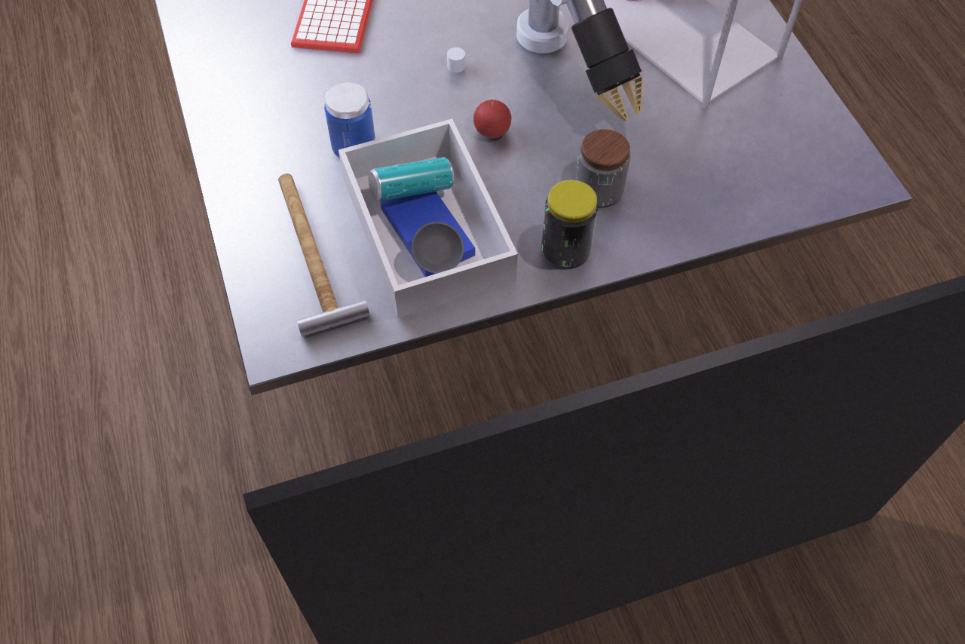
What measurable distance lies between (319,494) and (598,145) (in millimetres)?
784

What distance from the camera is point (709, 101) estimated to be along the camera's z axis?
1788mm

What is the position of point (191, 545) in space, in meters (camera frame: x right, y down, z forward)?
(-0.619, 0.476, 2.114)

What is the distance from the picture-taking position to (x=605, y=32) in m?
1.596

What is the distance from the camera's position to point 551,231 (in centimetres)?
154.4

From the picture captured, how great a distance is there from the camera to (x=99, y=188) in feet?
8.611

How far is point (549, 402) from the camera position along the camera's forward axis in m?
1.154

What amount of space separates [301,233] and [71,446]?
3.217ft

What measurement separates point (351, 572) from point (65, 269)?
1.504m

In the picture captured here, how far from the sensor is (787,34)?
5.943 ft

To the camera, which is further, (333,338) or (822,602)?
(822,602)

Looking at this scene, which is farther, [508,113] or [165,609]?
[165,609]

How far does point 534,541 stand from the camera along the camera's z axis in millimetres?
1504

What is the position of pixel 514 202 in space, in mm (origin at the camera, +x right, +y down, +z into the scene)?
(54, -202, 1681)

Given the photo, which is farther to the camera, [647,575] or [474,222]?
[647,575]

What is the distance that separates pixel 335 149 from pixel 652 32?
2.154 ft

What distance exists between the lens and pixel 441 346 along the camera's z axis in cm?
237.5
